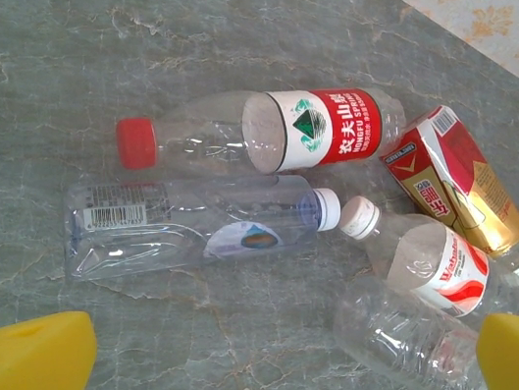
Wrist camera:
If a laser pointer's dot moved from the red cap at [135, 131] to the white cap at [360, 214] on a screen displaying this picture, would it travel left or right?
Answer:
Right.
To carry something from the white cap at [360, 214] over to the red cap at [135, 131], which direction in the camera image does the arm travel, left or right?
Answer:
Left.
